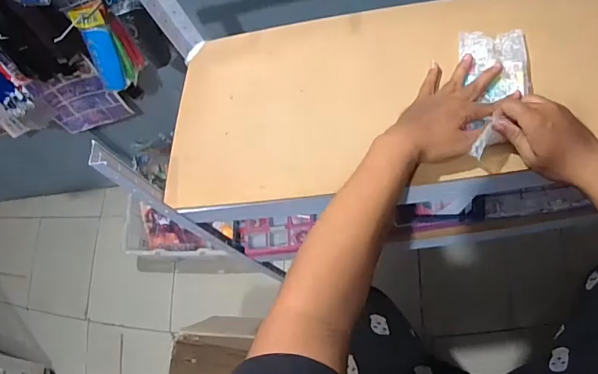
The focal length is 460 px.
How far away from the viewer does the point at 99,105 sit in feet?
3.997

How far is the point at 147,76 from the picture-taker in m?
1.131

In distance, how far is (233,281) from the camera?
1.430 meters

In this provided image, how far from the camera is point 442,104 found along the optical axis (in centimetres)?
51.8

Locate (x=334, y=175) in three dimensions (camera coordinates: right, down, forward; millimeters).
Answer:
(45, -15, 580)

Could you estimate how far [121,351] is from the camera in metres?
1.472

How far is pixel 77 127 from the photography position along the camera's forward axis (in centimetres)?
127.2

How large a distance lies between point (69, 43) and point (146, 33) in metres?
0.248

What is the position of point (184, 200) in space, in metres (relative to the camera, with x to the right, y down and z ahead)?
(-0.162, 0.021, 0.638)

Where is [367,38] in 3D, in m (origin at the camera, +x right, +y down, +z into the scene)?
(0.096, -0.216, 0.648)

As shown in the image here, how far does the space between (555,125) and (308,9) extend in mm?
610

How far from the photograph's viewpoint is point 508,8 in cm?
58.1

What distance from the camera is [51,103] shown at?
3.853 ft

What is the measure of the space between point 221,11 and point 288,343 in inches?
29.86

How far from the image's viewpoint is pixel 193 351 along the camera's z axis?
901mm
